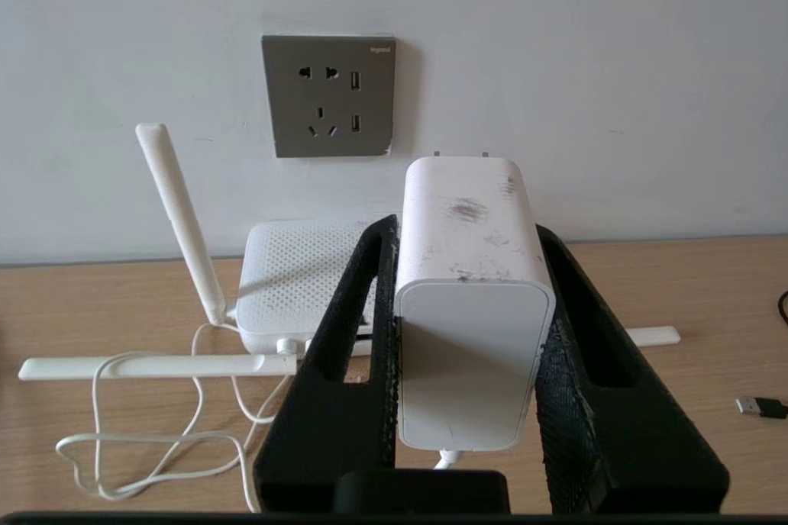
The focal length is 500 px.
Can I get the width of the wall socket (cm)? -> 8.4
Work out how far the adapter is from the wall socket. Report lengths in cm. -> 27.9
The adapter: how wide (cm)? -> 3.0
how long is the thing, the adapter
Report lengths in cm. -> 7.3
I'd like to know which is nearer the camera: the wall socket or the adapter. -> adapter
Depth reading at the router (cm)? -> 36.4
